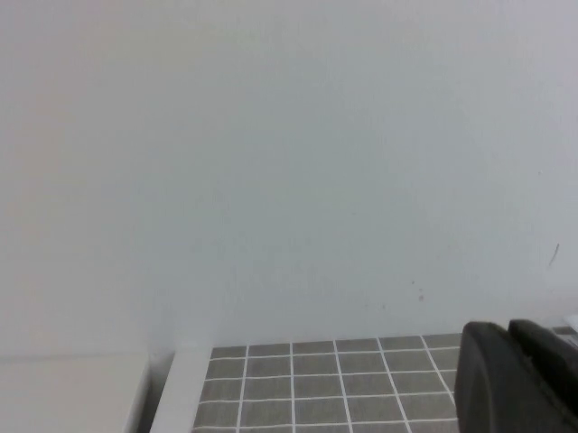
The spot at pixel (x=317, y=133) appears at a camera distance of 55.3 centimetres.
The depth of the spot at pixel (x=557, y=144) is 55.6 centimetres.
Seen from the camera, the spot at pixel (x=541, y=94) lies at a depth of 53.6 centimetres.
The spot at pixel (x=45, y=279) sits 62.0 centimetres from the camera.
Measured from the camera, the spot at pixel (x=191, y=221) is 59.2 centimetres away.
